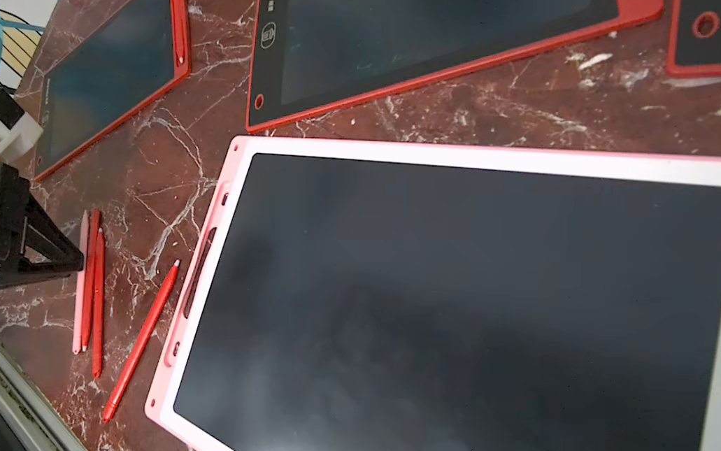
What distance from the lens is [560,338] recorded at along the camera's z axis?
219 mm

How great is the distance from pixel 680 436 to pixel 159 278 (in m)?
0.28

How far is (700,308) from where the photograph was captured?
0.682 ft

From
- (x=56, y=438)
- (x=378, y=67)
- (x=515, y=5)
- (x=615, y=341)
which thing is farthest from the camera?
(x=56, y=438)

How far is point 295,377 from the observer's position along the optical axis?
25.4 cm

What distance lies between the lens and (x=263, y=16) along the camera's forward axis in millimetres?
353

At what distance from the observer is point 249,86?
338 mm

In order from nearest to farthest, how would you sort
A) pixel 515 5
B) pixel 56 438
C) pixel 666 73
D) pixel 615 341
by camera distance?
pixel 615 341 < pixel 666 73 < pixel 515 5 < pixel 56 438

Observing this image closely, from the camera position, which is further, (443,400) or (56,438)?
(56,438)

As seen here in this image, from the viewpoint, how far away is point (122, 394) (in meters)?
0.30

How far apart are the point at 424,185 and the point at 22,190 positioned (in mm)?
261

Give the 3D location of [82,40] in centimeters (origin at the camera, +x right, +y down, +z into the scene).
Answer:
(-31.5, -19.9, 47.9)

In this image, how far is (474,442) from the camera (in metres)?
0.22

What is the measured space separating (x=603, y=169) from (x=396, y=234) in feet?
0.29

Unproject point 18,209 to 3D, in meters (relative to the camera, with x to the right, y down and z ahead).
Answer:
(-0.230, -0.010, 0.272)

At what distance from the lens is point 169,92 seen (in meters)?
0.38

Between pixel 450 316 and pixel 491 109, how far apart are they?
10.1 centimetres

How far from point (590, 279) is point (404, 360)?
0.268 ft

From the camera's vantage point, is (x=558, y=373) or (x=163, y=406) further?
(x=163, y=406)

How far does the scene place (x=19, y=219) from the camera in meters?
0.27

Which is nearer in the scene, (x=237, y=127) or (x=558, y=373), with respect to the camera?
(x=558, y=373)

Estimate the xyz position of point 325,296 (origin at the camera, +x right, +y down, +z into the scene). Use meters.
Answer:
(-0.022, 0.036, 0.262)

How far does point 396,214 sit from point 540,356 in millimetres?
88
